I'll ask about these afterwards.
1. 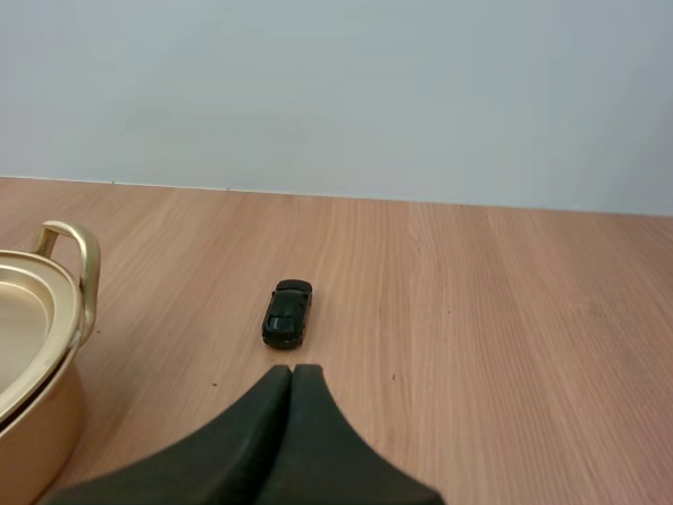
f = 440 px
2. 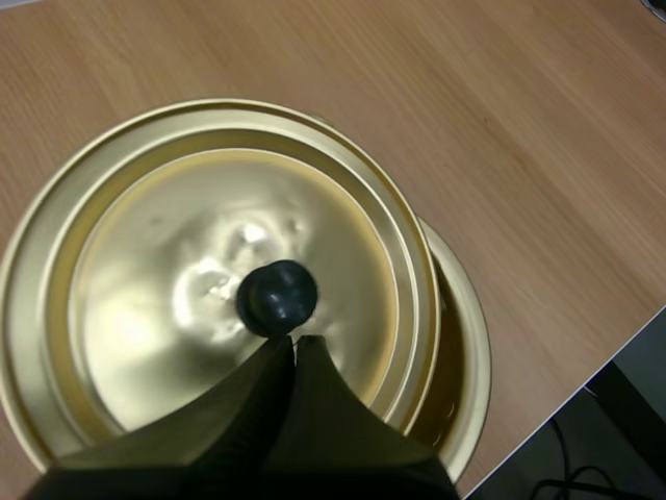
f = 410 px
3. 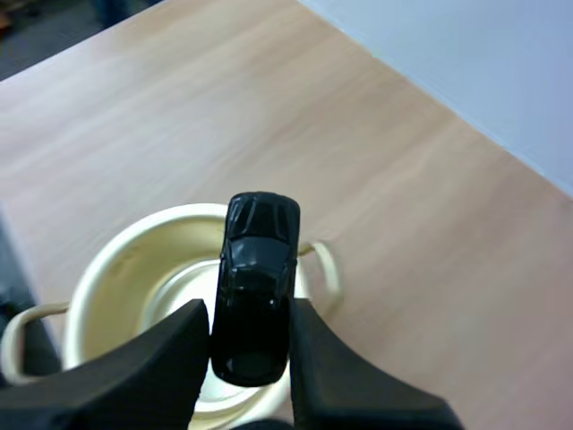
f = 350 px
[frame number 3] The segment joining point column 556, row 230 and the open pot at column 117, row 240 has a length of 37.9 centimeters.
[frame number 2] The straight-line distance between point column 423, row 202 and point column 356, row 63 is 14.4 centimeters.
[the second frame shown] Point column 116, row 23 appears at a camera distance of 32.4 centimeters.
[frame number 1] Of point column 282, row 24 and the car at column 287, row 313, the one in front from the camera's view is the car at column 287, row 313.
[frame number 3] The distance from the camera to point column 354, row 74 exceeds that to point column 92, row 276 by 17.0 centimeters.
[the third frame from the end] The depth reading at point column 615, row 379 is 27.6 centimeters.
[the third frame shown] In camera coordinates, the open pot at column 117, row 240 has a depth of 25.8 centimeters.
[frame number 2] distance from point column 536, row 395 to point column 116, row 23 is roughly 42.0 centimeters
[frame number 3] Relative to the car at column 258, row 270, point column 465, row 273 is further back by 19.3 centimeters.
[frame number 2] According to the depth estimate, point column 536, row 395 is 26.0 centimeters from the camera.
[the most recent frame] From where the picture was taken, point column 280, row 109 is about 40.0 centimeters away.
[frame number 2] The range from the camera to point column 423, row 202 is 30.4 centimeters.
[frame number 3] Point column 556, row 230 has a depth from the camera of 31.6 centimeters.
